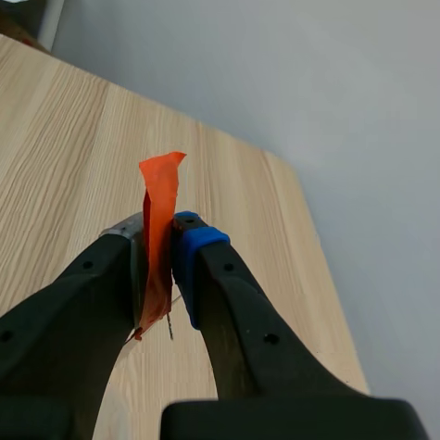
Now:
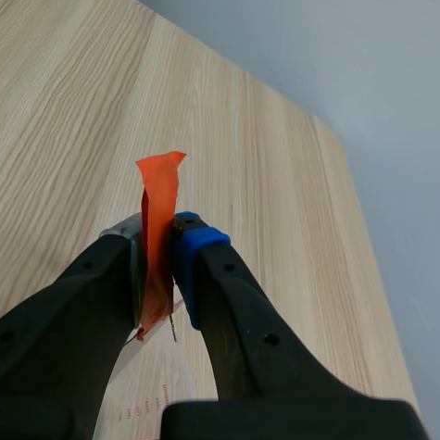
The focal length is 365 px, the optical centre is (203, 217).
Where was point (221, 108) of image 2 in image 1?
hidden
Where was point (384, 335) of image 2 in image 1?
[343, 348]
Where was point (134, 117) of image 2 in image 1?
[92, 182]
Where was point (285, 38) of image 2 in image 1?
[231, 86]
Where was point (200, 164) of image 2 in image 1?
hidden
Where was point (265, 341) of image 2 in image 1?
on the gripper
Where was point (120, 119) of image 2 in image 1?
[80, 187]
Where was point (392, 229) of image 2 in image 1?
[354, 244]
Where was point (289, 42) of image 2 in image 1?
[234, 89]
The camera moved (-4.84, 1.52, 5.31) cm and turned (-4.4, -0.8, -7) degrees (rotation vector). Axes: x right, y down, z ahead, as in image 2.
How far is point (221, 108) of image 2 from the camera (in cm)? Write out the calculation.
Match in image 1: hidden, so can't triangulate
Estimated depth ≈ 50.2 cm
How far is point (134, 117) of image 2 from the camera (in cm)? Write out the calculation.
Match in image 1: (92, 182)
Lens distortion: small
Without the rotation = (92, 182) rotated by (4.4, 0.8, 7) degrees = (103, 141)
Parallax in x = 103 − 134 = -31 px
Pixels from centre = 103 − 203 = -100 px
Depth = (focal length × move right − pixels from centre × move ahead) / parallax = (365 × (-4.84) − (-100) × 5.31) / (-31) = (-1766.6 − (-531)) / (-31) = -1235.6 / (-31) = 39.9 cm
